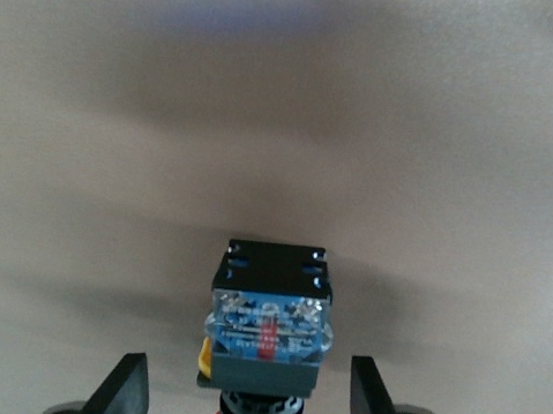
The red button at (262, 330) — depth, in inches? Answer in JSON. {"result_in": 5.1}
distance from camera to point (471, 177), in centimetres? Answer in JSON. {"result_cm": 13.4}
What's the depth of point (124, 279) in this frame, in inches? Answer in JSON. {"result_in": 6.2}
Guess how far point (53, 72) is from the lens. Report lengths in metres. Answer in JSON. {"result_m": 0.129}
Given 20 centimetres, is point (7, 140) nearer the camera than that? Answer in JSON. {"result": true}
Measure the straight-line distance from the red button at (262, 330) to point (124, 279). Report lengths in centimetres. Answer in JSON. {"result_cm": 5.9}
